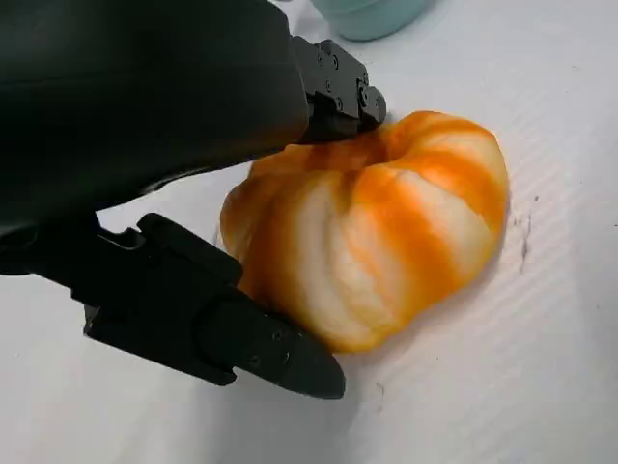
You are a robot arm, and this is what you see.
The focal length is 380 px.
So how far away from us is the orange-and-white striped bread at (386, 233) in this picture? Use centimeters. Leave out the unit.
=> 11.0
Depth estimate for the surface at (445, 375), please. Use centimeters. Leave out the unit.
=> 12.2
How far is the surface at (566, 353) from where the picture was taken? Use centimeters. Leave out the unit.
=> 11.0
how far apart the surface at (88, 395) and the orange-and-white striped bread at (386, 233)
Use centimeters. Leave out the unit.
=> 18.1
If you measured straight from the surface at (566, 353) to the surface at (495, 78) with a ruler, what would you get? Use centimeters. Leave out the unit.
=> 12.1
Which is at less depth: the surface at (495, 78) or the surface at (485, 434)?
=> surface at (485, 434)
